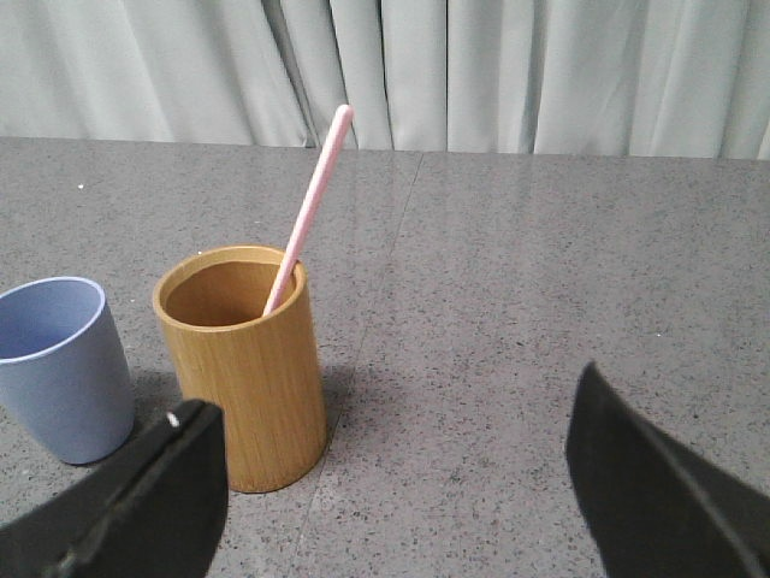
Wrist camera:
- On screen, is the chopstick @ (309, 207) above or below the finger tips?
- above
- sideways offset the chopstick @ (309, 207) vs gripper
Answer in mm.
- left: 43 millimetres
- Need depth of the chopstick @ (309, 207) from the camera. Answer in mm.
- 320 millimetres
